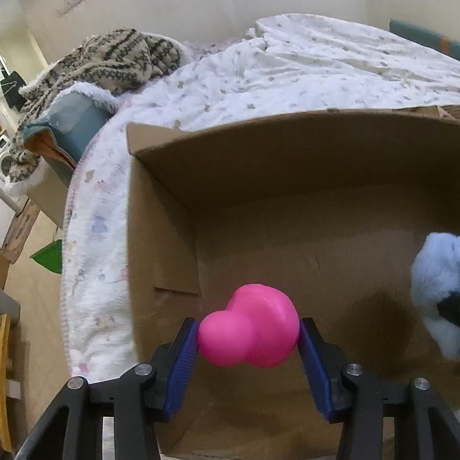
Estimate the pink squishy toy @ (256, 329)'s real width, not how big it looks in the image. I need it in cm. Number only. 4.6
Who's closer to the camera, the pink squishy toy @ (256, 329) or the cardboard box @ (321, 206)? pink squishy toy
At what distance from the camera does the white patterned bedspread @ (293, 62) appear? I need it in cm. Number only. 55.2
